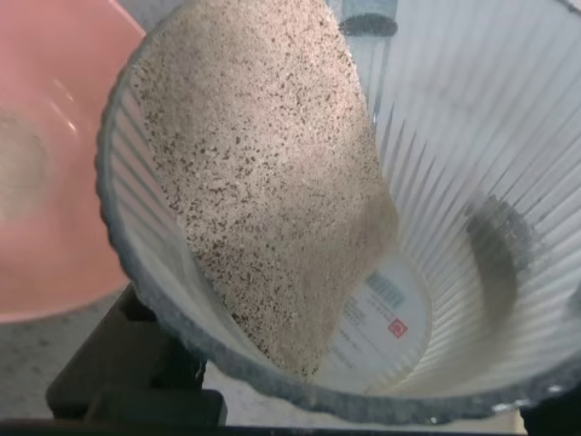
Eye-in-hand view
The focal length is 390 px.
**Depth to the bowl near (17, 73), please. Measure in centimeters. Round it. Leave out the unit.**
21

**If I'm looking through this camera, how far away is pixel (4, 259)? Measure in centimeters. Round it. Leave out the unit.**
19

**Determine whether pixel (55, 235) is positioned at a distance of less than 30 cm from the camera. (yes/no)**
yes

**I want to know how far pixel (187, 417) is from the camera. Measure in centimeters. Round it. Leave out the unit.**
6

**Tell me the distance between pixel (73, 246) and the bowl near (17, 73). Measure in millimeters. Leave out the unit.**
91

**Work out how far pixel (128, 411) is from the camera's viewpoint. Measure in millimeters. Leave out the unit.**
65

